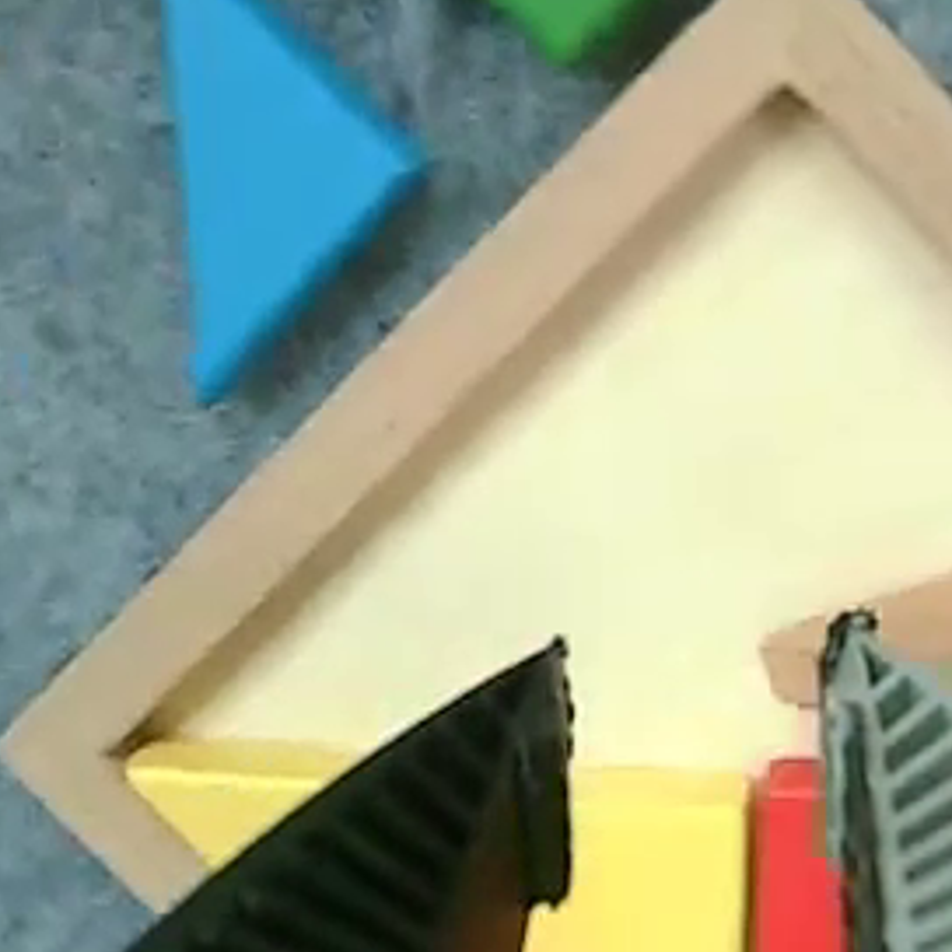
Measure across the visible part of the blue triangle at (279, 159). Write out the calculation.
Physical span ≈ 2.4 cm
Endpoints: (180, 167), (417, 148)
Span in pixels = √((417 - 180)² + (167 - 148)²) = 238 px
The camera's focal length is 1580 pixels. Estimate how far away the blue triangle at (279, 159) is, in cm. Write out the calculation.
Distance from the camera = focal length · physical span / span in pixels = 1580 · 2.4 / 238 = 15.9 cm
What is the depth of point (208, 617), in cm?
16.9
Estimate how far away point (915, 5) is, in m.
0.157
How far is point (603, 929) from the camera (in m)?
0.170
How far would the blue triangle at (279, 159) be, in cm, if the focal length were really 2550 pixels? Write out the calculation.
Distance from the camera = focal length · physical span / span in pixels = 2550 · 2.4 / 238 = 25.7 cm
